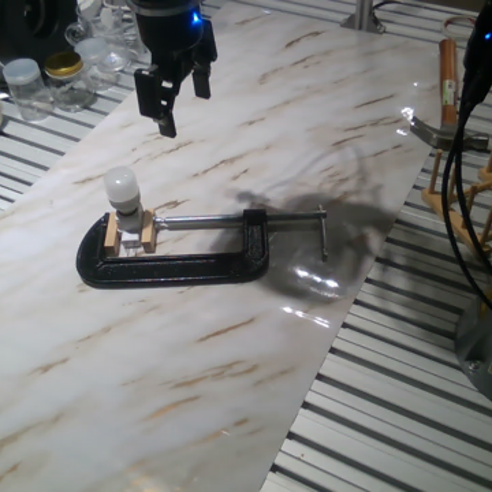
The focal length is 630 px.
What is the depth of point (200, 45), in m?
0.823
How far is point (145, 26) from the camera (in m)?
0.706
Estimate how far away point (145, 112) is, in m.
0.754
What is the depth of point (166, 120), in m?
0.779
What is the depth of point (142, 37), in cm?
72.4
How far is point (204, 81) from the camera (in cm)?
83.5
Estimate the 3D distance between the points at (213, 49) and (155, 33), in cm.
12.7
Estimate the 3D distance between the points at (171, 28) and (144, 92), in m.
0.081
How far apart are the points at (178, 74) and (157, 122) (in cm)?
6.7
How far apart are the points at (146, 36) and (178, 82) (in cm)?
6.7
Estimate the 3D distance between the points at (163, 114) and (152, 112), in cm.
2.0
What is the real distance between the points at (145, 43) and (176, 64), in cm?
4.4
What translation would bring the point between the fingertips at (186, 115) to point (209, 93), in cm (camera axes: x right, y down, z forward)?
2.9, -3.3, 1.6
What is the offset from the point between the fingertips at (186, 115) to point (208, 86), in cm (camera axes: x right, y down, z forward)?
2.8, -4.0, 0.7
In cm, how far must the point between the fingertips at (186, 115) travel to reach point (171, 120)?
5.4
